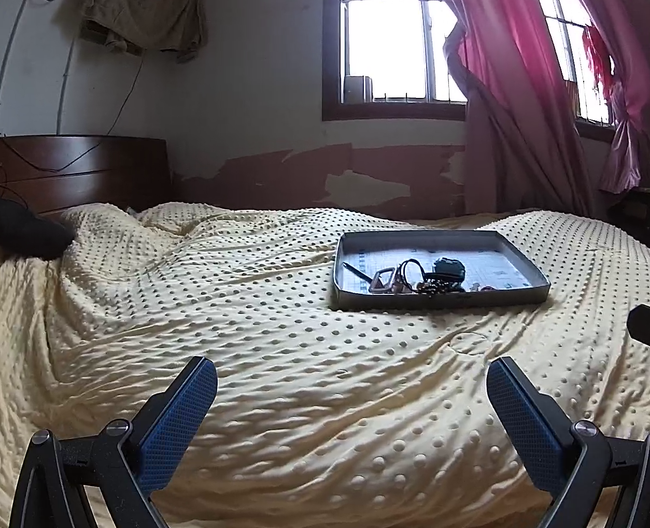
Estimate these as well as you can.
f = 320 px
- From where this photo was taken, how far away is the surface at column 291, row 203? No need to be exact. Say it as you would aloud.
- five feet
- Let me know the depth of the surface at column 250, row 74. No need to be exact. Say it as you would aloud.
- four feet
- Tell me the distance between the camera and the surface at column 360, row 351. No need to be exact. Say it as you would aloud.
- one foot
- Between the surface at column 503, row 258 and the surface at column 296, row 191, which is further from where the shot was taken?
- the surface at column 296, row 191
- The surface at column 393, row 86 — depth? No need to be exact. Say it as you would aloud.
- four feet
